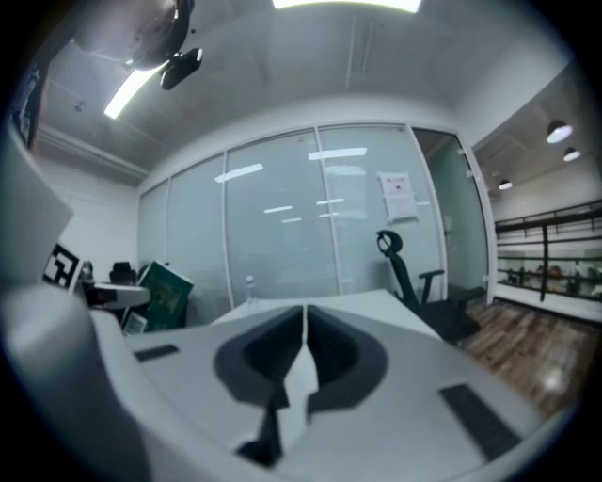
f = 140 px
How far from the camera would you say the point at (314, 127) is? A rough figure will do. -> about 1.3 meters
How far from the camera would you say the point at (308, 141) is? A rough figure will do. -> about 1.3 meters
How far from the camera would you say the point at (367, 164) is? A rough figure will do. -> about 1.2 meters
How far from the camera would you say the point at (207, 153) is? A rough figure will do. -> about 1.5 meters
